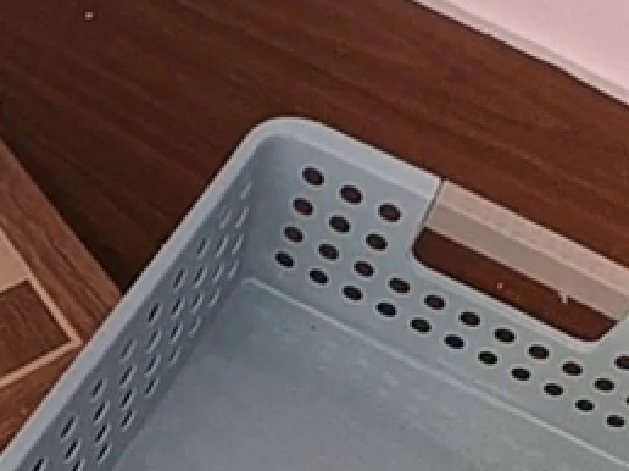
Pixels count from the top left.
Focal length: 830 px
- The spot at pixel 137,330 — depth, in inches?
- Approximately 9.3 inches
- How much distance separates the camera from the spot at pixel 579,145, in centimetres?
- Approximately 44.0 centimetres
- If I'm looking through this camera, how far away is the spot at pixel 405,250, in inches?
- Approximately 11.6 inches
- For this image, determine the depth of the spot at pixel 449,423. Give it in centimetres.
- Approximately 31.6 centimetres
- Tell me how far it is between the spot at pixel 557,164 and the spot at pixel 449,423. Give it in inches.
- Approximately 6.8 inches
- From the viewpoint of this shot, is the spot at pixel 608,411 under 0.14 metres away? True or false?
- False
